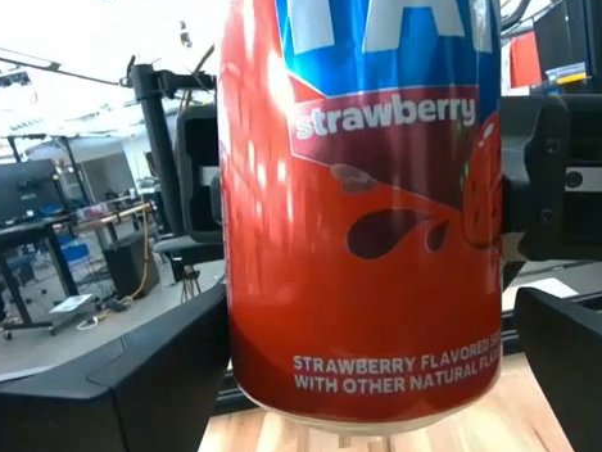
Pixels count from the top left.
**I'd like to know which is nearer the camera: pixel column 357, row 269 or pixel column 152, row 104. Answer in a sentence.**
Weighing pixel column 357, row 269 against pixel column 152, row 104 for camera distance, the nearer is pixel column 357, row 269.

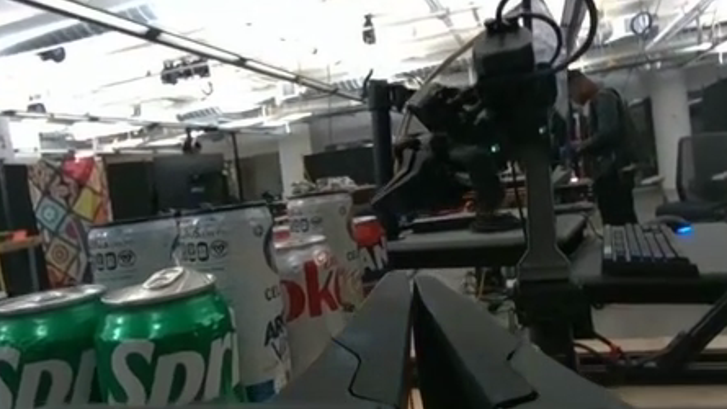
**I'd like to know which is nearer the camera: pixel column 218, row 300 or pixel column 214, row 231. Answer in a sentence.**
Weighing pixel column 218, row 300 against pixel column 214, row 231 for camera distance, the nearer is pixel column 218, row 300.

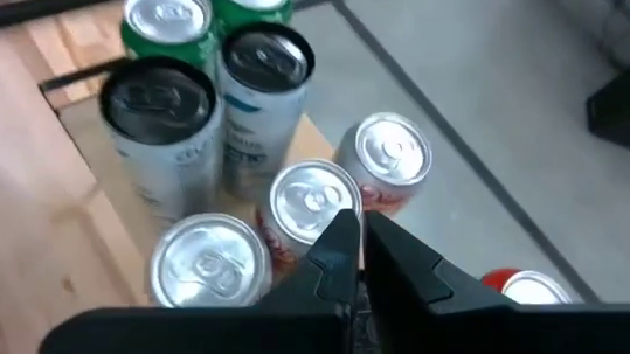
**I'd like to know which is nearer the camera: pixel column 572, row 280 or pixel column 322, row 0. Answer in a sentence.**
Weighing pixel column 572, row 280 against pixel column 322, row 0 for camera distance, the nearer is pixel column 572, row 280.

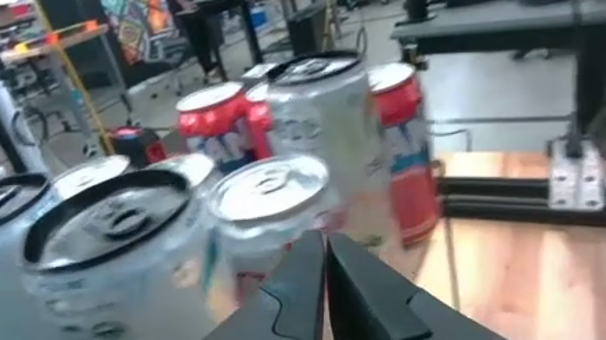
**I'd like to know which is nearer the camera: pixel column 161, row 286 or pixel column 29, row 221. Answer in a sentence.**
Weighing pixel column 161, row 286 against pixel column 29, row 221 for camera distance, the nearer is pixel column 161, row 286.

